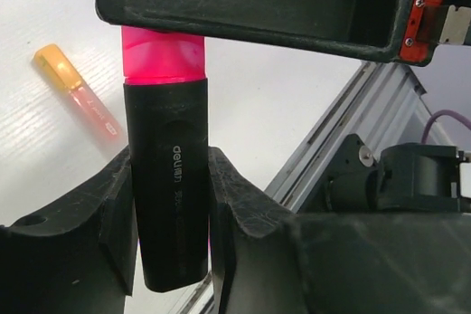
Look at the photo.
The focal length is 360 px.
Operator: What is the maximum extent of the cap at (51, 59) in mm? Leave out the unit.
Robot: 43
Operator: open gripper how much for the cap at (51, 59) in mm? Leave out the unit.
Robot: 22
